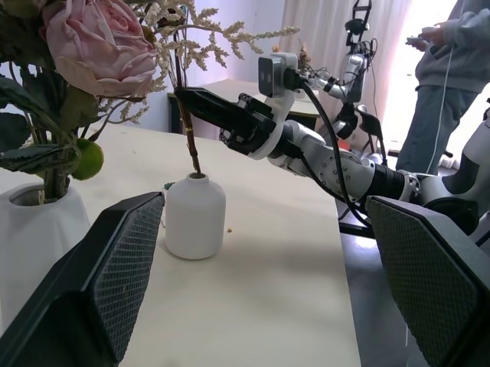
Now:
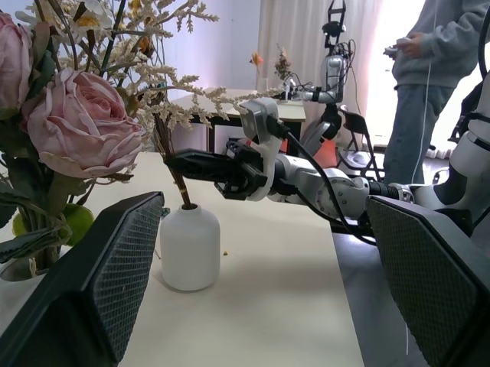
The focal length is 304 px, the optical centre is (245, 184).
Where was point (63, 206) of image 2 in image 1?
[75, 125]
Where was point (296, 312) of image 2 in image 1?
[297, 286]
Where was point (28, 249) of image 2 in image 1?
[39, 163]
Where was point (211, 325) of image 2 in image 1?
[211, 290]
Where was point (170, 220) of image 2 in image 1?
[178, 187]
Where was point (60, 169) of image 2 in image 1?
[74, 79]
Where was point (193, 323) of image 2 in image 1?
[192, 287]
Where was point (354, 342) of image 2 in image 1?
[354, 320]
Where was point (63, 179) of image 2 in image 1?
[77, 95]
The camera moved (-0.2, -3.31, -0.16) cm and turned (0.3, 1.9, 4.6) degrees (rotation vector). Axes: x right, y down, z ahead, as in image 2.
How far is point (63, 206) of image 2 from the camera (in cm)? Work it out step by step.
Match in image 1: (75, 125)
Lens distortion: small
Corrected for the turn = (75, 125) rotated by (-0.3, -1.9, -4.6) degrees = (57, 140)
Shift in y = 140 - 206 = -66 px
Pixels from centre = 140 - 184 = -44 px
Depth = (focal length * move down - pixels from centre * move ahead) / shift = (304 * (-3.31) - (-44) * (-0.16)) / (-66) = (-1006.24 - 7.04) / (-66) = -1013.28 / (-66) = 15.4 cm
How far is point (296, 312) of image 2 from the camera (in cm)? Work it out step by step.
Match in image 1: (297, 286)
Lens distortion: small
Corrected for the turn = (297, 286) rotated by (-0.3, -1.9, -4.6) degrees = (295, 283)
Shift in y = 283 - 312 = -29 px
Pixels from centre = 283 - 184 = 99 px
Depth = (focal length * move down - pixels from centre * move ahead) / shift = (304 * (-3.31) - 99 * (-0.16)) / (-29) = (-1006.24 - (-15.84)) / (-29) = -990.4 / (-29) = 34.2 cm
